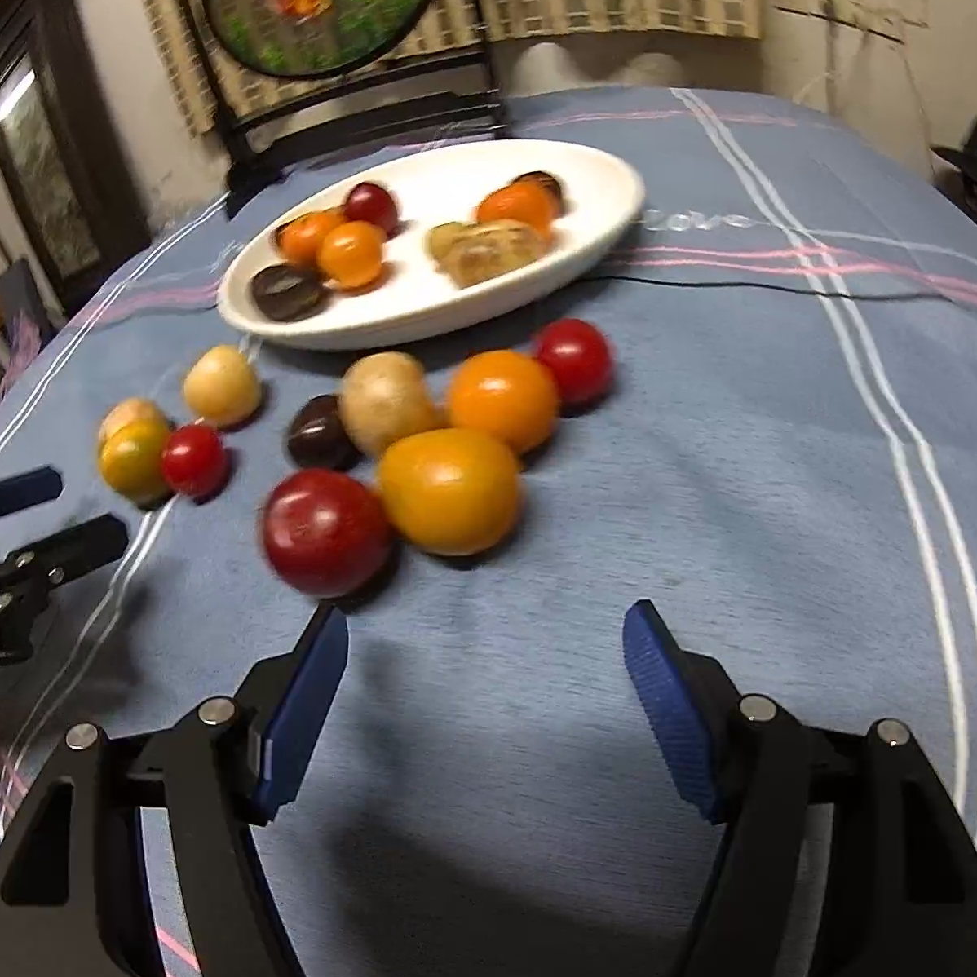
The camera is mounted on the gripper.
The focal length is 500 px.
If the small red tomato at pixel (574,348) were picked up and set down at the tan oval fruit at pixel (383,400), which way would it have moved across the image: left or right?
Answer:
left
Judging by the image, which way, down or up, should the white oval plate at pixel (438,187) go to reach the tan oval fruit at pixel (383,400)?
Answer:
down
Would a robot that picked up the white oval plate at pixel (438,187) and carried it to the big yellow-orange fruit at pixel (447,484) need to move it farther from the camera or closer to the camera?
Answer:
closer
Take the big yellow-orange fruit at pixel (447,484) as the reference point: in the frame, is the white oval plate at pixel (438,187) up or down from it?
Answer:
up
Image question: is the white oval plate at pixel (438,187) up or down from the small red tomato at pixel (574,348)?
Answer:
up
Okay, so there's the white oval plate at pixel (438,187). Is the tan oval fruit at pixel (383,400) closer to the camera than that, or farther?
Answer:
closer
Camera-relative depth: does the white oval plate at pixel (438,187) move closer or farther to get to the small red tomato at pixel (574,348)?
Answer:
closer
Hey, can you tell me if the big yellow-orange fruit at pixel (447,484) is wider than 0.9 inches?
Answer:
yes
